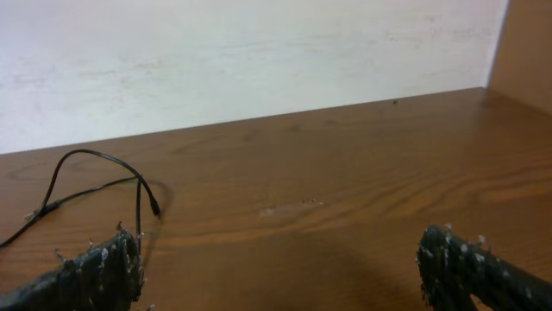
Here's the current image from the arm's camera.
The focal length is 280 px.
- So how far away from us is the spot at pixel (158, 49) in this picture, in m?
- Roughly 0.534 meters.
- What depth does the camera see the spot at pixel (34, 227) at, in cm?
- The camera is 38.4 centimeters from the spot at pixel (34, 227).
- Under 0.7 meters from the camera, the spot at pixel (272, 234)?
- yes
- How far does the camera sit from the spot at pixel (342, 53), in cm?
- 57.3 centimeters from the camera.
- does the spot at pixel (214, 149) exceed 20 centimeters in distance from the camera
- yes
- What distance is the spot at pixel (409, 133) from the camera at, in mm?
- Close to 489 millimeters.
